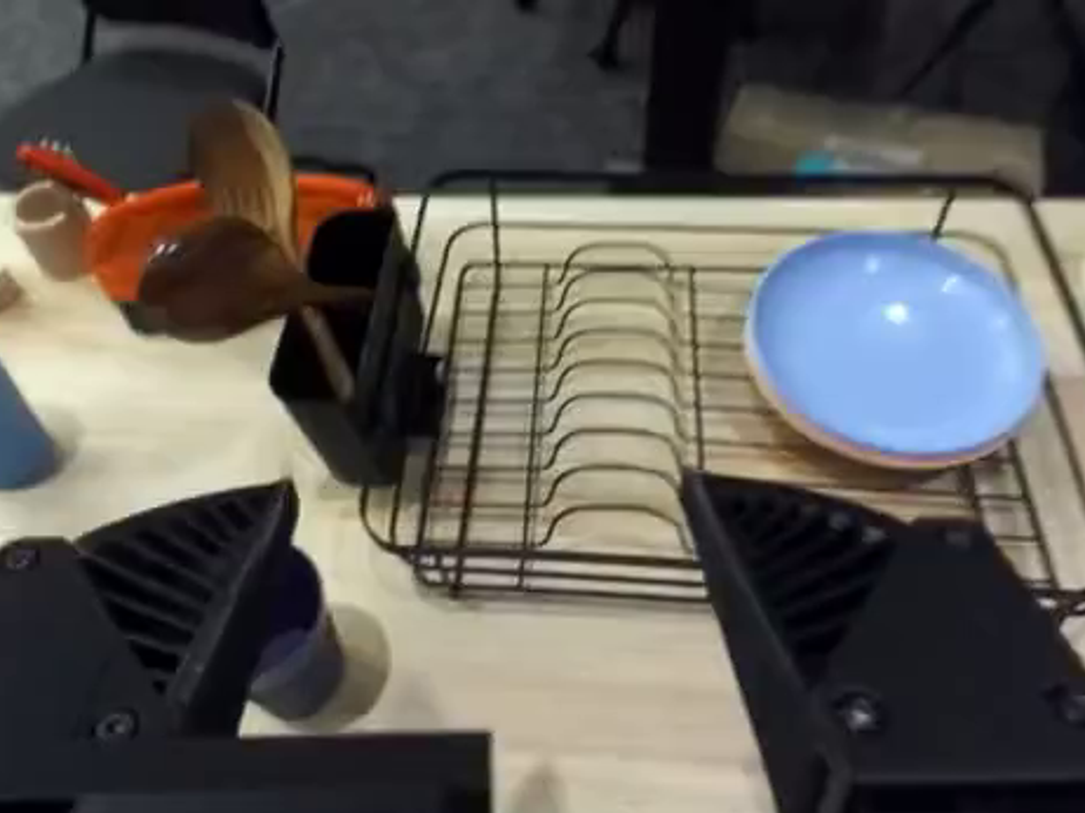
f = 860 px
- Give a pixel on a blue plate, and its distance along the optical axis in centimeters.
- column 891, row 351, 56.5 cm
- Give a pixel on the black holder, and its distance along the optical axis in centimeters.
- column 346, row 332, 54.3 cm
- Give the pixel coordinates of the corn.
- No corn in view, so I can't say.
